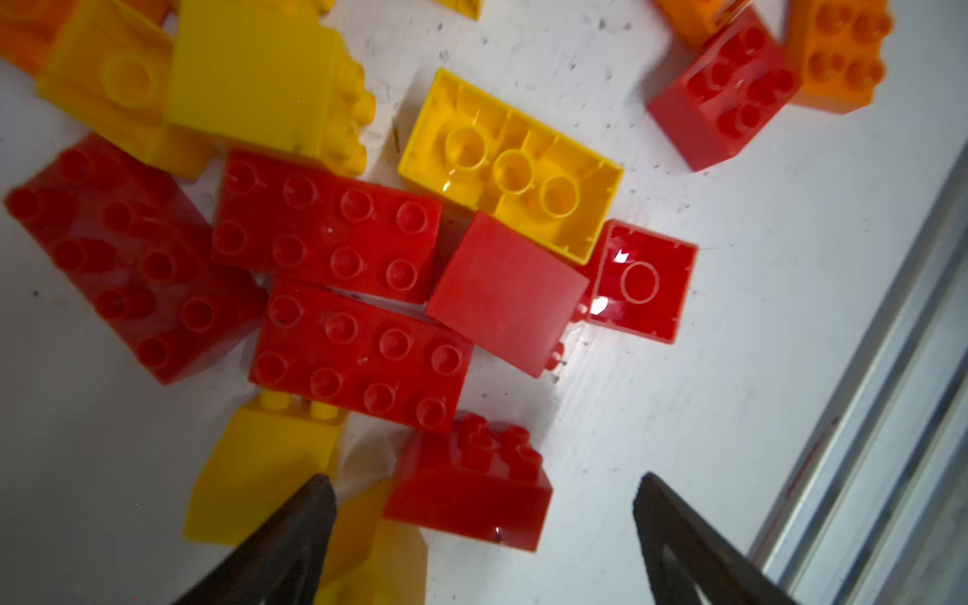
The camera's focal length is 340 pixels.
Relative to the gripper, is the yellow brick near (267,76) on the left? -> yes
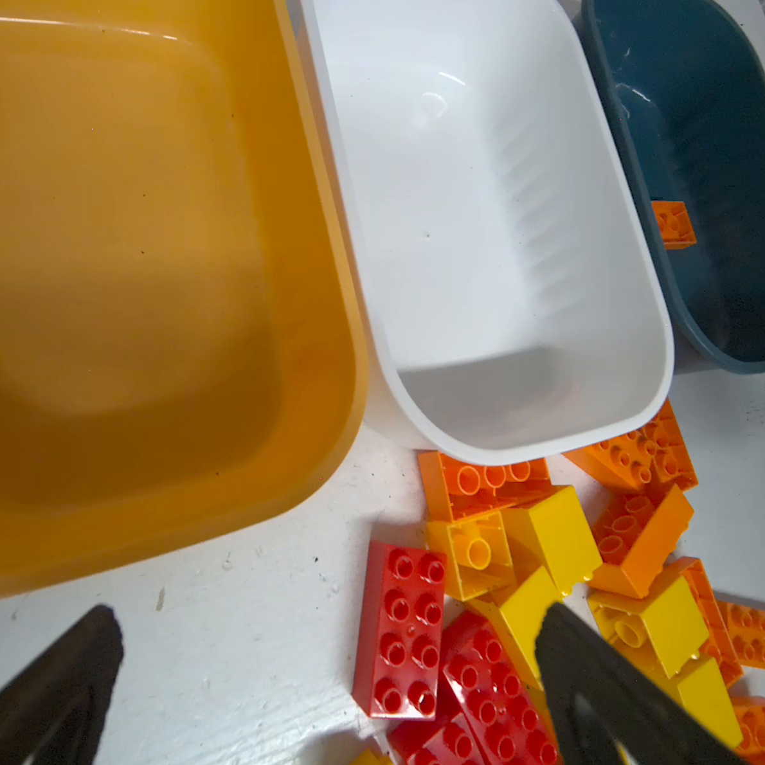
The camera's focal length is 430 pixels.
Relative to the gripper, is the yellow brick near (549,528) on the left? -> no
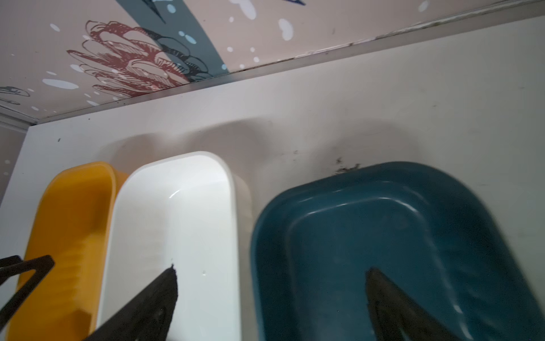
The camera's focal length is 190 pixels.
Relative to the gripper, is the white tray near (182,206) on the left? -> yes
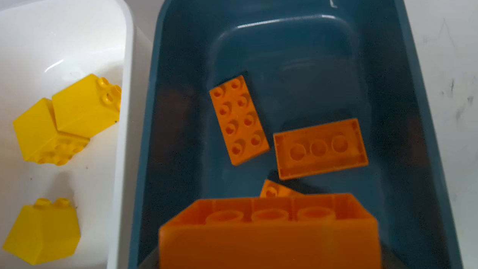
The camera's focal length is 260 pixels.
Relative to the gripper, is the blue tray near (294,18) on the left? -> no
